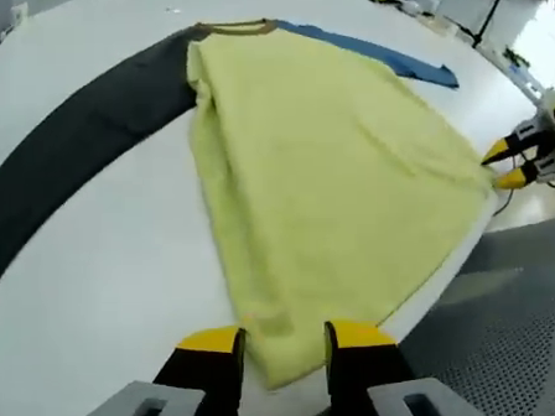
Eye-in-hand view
In three-dimensional space, how far apart are the spot at (x=446, y=320) and the spot at (x=425, y=134) in centimeters? Just the number. 22.1
How far does the spot at (x=234, y=245) lie from the point of view of this shot in centimeters? Just the number. 15.8
Is the spot at (x=446, y=320) in front of the spot at (x=425, y=134), as seen from the camera? Yes.
the spot at (x=481, y=292) further than 9 cm from cam Yes.
whats closer to the camera the spot at (x=242, y=325) or the spot at (x=333, y=27) spot at (x=242, y=325)
What is the true 3D distance from the spot at (x=333, y=27) to the spot at (x=242, y=325) in centimeters? Just the number. 54.7
what depth is the spot at (x=331, y=11) at
Answer in centimeters. Just the number. 53.2
